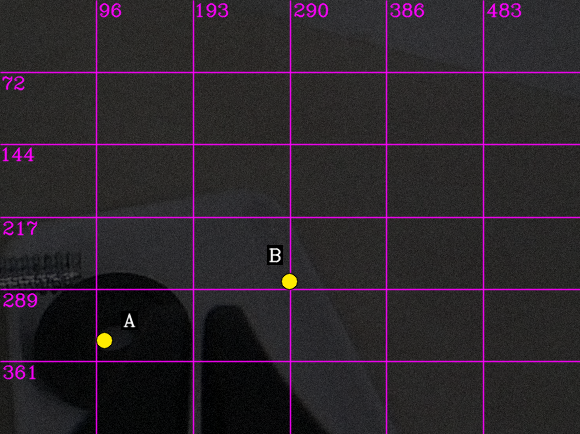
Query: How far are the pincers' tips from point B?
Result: 39.6 cm
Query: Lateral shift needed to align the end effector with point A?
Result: Left by 5.8 cm
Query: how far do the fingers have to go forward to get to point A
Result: 29.8 cm
